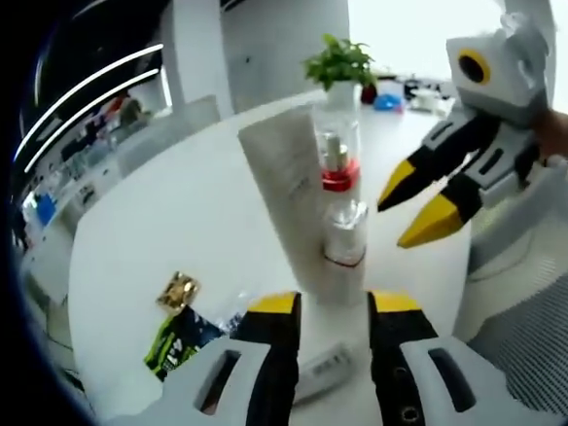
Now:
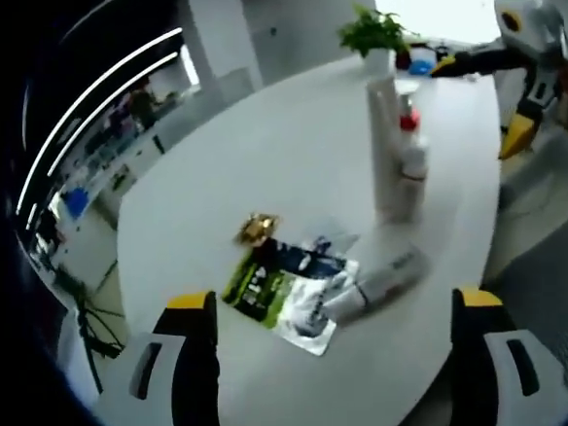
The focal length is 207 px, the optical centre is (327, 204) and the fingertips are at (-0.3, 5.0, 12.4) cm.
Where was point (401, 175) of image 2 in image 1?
[324, 257]
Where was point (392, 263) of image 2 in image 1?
[314, 368]
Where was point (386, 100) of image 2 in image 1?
[291, 155]
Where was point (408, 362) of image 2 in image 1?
out of view
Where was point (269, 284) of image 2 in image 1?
[185, 359]
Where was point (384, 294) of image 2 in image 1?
[299, 400]
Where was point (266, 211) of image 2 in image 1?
[189, 273]
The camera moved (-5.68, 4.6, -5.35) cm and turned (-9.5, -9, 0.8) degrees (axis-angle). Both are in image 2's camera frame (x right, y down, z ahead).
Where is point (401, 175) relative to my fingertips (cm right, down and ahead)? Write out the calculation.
Same point in image 1: (324, 257)
Lens distortion: small
Corrected for the turn = (324, 257) rotated by (9.5, 9, -0.8) degrees = (357, 222)
Shift in y = 222 - 175 = 47 px
Pixels from centre = 222 - 204 = 18 px
Depth = (focal length · move down - pixels from centre · move ahead) / shift = (207 · 4.6 - 18 · (-5.35)) / 47 = (952.2 - (-96.3)) / 47 = 1048.5 / 47 = 22.3 cm
Right of the camera ≈ 8.4 cm
Down from the camera ≈ -3.3 cm
Offset = (right, down, depth) - fingertips = (8.4, -3.3, 22.3) - (-0.3, 5.0, 12.4) = (8.7, -8.3, 9.9) cm
Would the fingertips close on that exact spot? no
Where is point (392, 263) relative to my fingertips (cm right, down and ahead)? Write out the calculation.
Same point in image 1: (314, 368)
Lens distortion: too large to triangulate
Depth ≈ 20.2 cm
Right of the camera ≈ 6.8 cm
Down from the camera ≈ 6.1 cm
Offset = (right, down, depth) - fingertips = (6.8, 6.1, 20.2) - (-0.3, 5.0, 12.4) = (7.1, 1.1, 7.8) cm
Would the fingertips close on that exact spot? no
